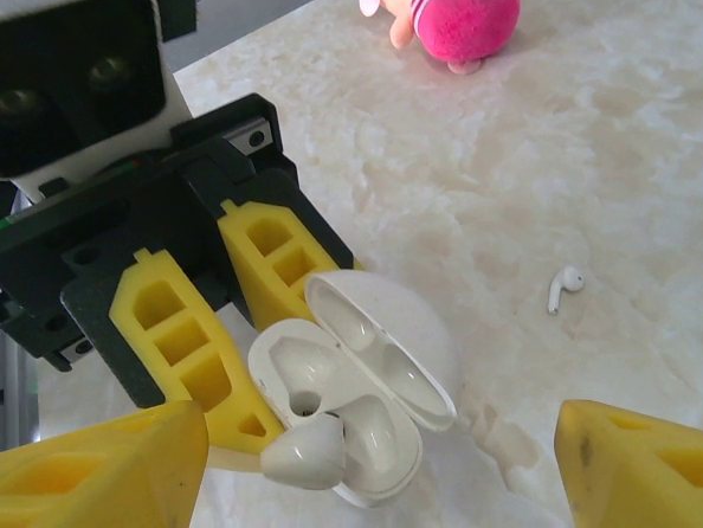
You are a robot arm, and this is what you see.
Distance from the jaw tips to the pink soft toy at x=456, y=12 along the approach axis?
About 36.5 cm along the axis.

Operator check: the pink soft toy at x=456, y=12 left or right of TCP?
The answer is right.

Along the approach axis only, how far from the fingertips to the loose white earbud at x=568, y=283?
Still 18.4 cm.

gripper to the loose white earbud at x=568, y=283: go left or go right?
Right, no doubt.

Teleop question: on the wrist feed, do I drive up or down to aim at the pink soft toy at x=456, y=12?
Up, in the image.

